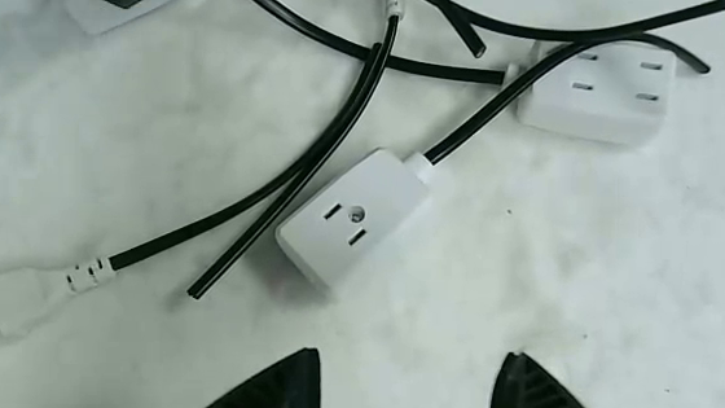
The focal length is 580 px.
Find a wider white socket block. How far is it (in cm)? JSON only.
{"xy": [601, 92], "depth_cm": 19.9}
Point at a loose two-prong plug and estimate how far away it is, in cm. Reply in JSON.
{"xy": [12, 303], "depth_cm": 19.5}
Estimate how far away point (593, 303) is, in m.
0.205
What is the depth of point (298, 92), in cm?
21.8
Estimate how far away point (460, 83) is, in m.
0.221
